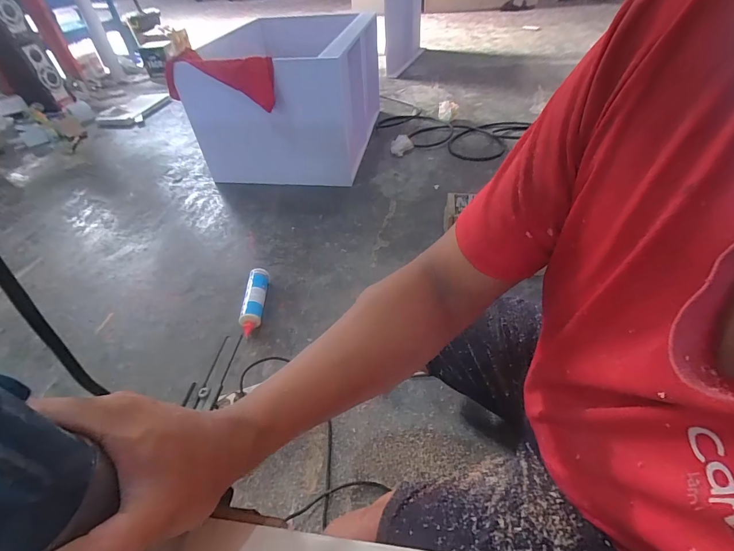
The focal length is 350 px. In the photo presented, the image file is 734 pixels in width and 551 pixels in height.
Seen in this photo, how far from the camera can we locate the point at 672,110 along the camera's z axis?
0.639ft

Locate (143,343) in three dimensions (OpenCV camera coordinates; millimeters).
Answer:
(-716, 216, 1128)

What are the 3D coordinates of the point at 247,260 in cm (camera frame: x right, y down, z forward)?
(-46.1, -5.6, 135.5)

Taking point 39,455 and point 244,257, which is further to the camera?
point 244,257

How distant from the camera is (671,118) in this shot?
0.642 feet

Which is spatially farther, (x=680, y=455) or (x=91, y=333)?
(x=91, y=333)

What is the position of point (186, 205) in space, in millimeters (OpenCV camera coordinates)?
(-904, -353, 1769)

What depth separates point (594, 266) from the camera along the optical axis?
24.6 centimetres

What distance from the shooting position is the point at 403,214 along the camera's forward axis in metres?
1.55

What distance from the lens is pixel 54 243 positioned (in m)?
1.58

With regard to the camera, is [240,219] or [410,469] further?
[240,219]

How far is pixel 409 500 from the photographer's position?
0.44m

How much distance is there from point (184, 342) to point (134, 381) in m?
0.17

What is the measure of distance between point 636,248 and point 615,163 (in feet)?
0.18

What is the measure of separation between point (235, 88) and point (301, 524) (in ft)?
5.14

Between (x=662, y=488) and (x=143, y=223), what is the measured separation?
194.8cm

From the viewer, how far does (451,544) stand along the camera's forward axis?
386mm

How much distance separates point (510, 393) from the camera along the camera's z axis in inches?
22.27

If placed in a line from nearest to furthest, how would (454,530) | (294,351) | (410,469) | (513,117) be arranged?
(454,530) < (410,469) < (294,351) < (513,117)

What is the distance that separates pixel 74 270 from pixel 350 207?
115.3 centimetres

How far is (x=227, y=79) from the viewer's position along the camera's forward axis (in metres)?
1.45

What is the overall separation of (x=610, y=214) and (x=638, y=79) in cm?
7.8

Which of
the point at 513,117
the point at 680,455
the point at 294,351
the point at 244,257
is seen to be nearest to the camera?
the point at 680,455
